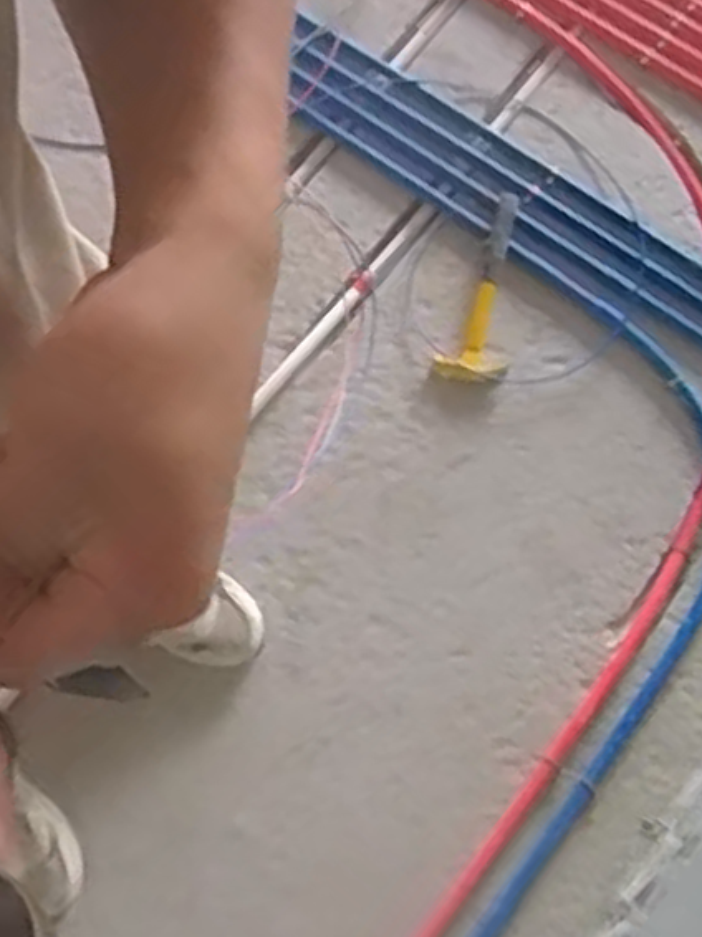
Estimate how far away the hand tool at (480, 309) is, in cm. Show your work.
Edges: (502, 192), (486, 382)
Physical size across the line of sight ≈ 26.5 cm
Size in pixels = √((502 - 486)² + (382 - 192)²) = 191 px
Focal length ≈ 1120 px
Depth = focal length × physical size / size in pixels = 1120 × 26.5 / 191 = 155.4 cm
